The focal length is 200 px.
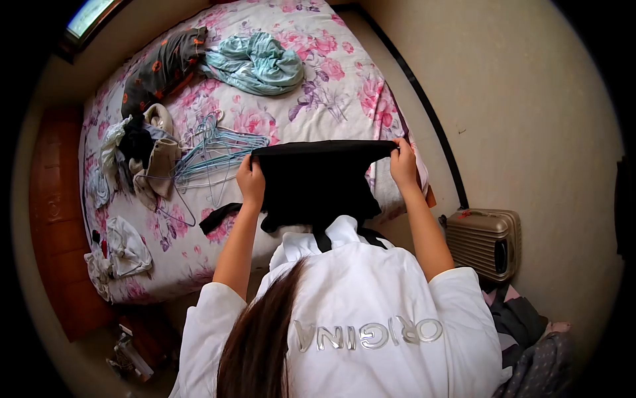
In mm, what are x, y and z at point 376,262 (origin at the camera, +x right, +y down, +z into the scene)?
(78, 74, 262)

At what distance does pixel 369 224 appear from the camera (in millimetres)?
1021

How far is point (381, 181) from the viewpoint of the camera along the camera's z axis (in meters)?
0.80

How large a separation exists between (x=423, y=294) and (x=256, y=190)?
1.155ft

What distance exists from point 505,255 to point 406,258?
1096 millimetres

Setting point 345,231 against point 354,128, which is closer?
point 345,231

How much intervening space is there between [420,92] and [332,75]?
110.7 centimetres

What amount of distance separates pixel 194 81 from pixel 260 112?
18.95 inches

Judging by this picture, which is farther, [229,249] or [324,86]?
[324,86]

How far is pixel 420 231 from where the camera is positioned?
37.8cm

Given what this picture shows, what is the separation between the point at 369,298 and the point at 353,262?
73mm

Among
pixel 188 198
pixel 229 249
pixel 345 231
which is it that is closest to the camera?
pixel 229 249

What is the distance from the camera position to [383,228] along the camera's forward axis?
1.04 meters

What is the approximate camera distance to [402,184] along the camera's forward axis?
15.35 inches

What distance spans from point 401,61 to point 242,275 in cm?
201.0

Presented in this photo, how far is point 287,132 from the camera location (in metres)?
0.78

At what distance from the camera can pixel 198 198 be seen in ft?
2.47

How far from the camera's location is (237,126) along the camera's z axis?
2.494 ft

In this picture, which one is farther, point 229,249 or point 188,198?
point 188,198

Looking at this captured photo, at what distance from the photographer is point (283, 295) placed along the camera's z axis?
0.21 meters

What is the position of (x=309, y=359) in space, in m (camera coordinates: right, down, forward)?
(-0.009, 0.146, 0.155)

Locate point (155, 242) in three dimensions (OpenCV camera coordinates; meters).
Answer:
(-0.811, 0.173, 0.749)

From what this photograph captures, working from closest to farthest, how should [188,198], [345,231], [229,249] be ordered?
[229,249] → [345,231] → [188,198]
